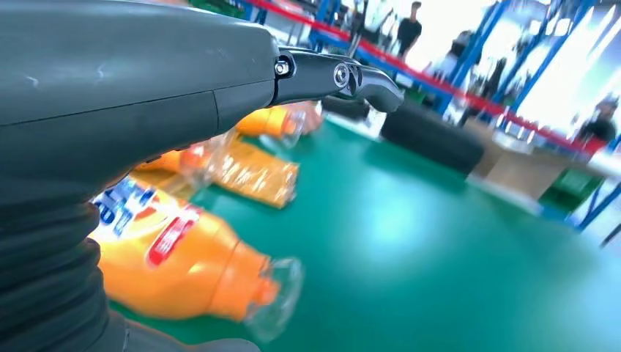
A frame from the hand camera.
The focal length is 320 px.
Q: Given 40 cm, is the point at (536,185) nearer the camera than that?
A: No.
